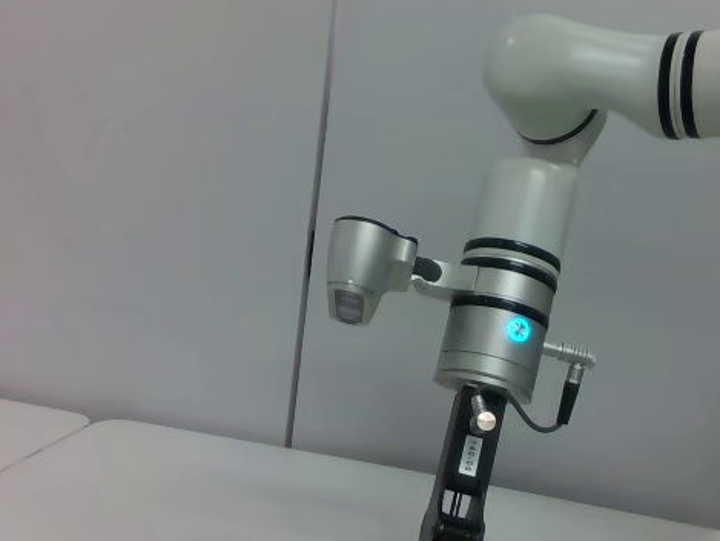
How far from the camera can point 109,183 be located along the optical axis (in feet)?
2.773

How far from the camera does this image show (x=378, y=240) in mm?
503

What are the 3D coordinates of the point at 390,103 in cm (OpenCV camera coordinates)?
(2.6, -13.9, 78.7)

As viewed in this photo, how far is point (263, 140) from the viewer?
2.666 ft

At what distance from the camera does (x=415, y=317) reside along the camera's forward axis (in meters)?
0.805

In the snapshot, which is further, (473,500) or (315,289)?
(315,289)

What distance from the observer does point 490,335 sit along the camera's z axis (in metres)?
0.468

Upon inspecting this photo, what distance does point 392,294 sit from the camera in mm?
807

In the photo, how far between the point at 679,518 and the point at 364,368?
29.1 cm

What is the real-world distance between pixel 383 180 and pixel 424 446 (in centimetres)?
23.5

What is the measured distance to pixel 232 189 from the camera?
0.824 metres

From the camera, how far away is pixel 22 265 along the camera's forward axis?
0.871m

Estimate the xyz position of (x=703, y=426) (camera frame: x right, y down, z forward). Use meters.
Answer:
(0.282, 0.128, 0.767)

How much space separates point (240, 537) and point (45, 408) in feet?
1.048

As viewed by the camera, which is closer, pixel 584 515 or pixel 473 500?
pixel 473 500

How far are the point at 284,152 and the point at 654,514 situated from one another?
43.7 centimetres

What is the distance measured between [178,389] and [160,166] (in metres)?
0.202

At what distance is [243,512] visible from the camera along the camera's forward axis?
677 millimetres

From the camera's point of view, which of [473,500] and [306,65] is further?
[306,65]

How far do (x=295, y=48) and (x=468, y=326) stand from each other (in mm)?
402

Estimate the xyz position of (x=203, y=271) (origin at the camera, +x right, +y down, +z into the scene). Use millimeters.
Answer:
(-140, 1, 838)
